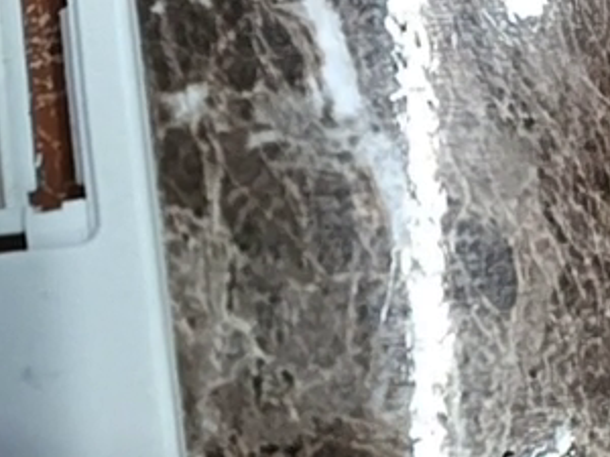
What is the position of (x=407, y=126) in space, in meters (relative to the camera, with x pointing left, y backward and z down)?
(-0.015, -0.099, -0.014)

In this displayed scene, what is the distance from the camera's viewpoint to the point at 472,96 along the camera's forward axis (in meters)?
0.101

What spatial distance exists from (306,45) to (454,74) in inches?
0.88

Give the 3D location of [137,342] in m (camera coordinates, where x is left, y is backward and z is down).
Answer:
(0.018, -0.073, 0.012)

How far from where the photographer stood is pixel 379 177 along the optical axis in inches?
3.88

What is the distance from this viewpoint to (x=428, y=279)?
0.100 m

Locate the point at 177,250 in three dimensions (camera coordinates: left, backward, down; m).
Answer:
(0.017, -0.094, 0.003)

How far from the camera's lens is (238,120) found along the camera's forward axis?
95 mm

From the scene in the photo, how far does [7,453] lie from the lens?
71 millimetres

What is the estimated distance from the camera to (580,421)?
105 mm

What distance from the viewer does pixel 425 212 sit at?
0.327 feet

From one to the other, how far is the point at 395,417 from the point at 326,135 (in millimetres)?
42

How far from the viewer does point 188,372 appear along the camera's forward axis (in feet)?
0.312

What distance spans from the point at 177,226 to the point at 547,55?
0.203 feet

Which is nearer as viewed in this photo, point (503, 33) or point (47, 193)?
point (47, 193)

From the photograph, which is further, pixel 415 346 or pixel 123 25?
pixel 415 346

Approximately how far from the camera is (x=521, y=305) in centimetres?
10.3

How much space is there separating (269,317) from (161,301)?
0.083ft

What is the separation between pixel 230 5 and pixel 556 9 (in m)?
0.051

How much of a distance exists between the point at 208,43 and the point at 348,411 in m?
0.056

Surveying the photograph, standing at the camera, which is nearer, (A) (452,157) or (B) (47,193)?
(B) (47,193)
